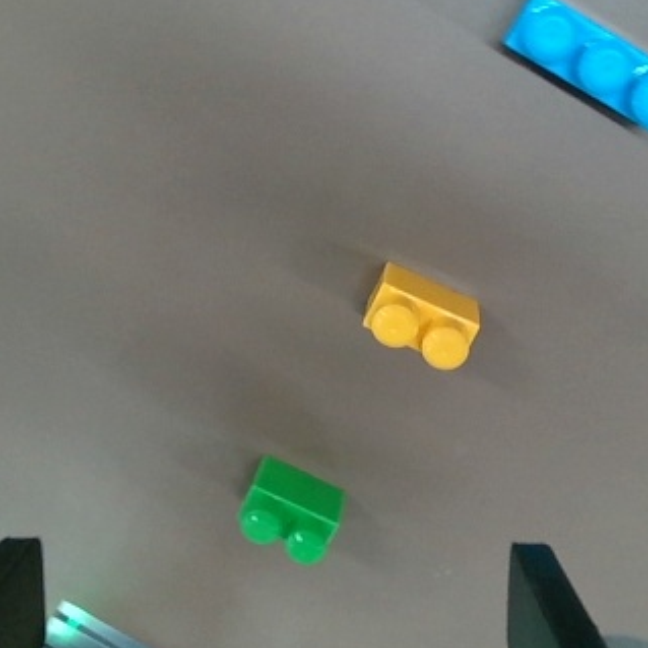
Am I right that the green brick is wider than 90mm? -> No.
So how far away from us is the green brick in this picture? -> About 520mm.
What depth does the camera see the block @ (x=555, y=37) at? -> About 387mm.
